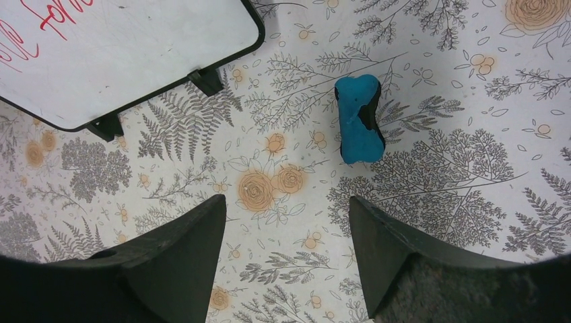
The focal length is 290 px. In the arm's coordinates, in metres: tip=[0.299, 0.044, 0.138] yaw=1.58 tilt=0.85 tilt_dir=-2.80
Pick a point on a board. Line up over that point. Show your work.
Board: at (93, 53)
Spot straight below the gripper: (338, 170)
Gap right in the image ≈ -0.210 m
Gap up in the image ≈ 0.109 m
Image right, in the arm's axes = (cos(yaw), sin(yaw)) = (cos(1.58), sin(1.58)) = (-0.009, 1.000)
Image up, in the arm's axes = (-sin(yaw), cos(yaw)) = (-1.000, -0.009)
Move = gap right × image right + gap up × image up = -0.210 × (-0.009, 1.000) + 0.109 × (-1.000, -0.009) = (-0.107, -0.211) m
New position = tip + move = (0.299, 0.044) + (-0.107, -0.211) = (0.192, -0.167) m
Distance to move = √((-0.107)² + (-0.211)²) = 0.237 m
Already lined up (within 0.02 m)? 0.237 ≥ 0.02, so no
